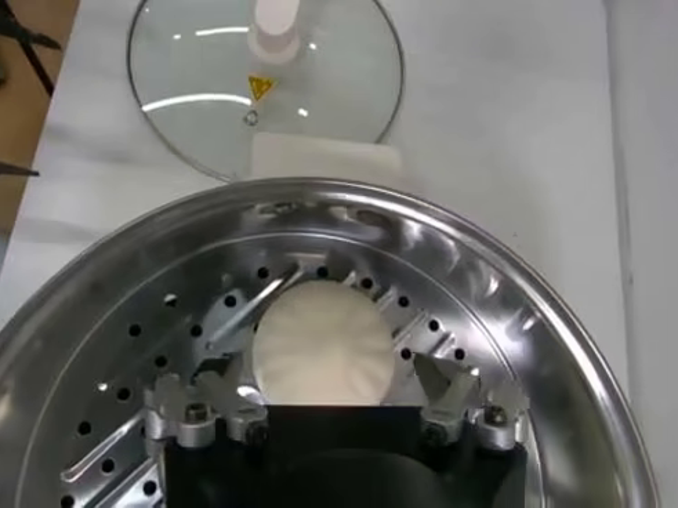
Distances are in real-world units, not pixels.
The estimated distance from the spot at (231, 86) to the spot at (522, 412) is 41.5cm.
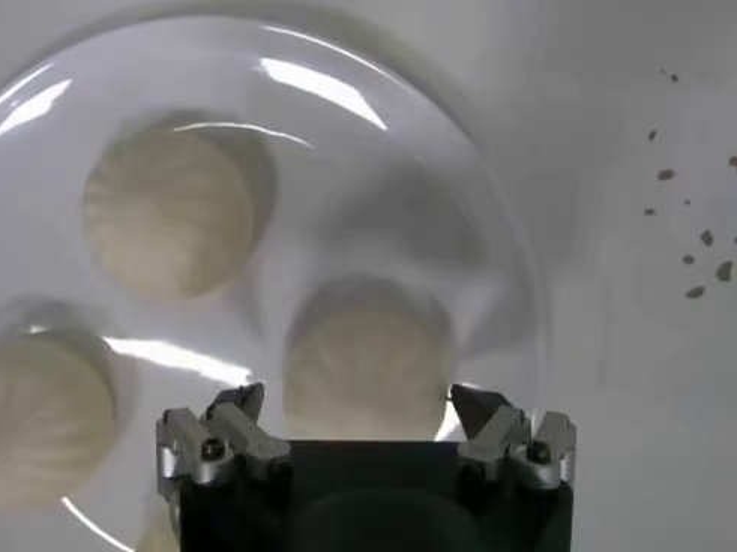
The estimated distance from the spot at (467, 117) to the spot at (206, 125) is 13.1cm.
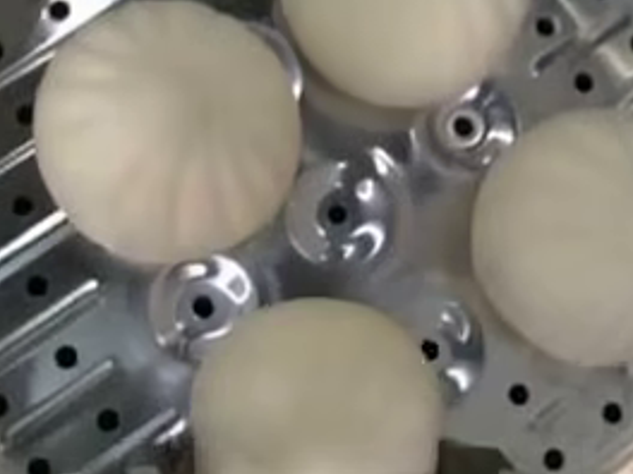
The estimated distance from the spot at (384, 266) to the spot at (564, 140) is 6.4cm.
